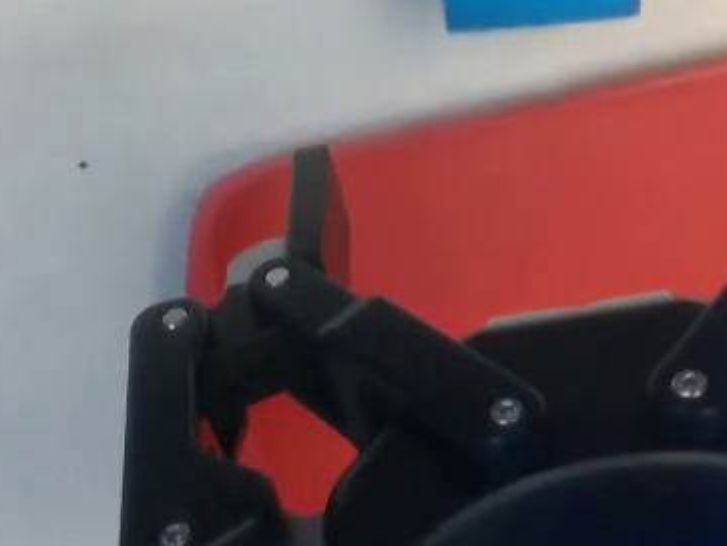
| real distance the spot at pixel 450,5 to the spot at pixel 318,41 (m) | 0.067 |
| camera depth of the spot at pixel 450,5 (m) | 0.309 |
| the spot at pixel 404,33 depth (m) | 0.366 |
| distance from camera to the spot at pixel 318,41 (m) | 0.367 |
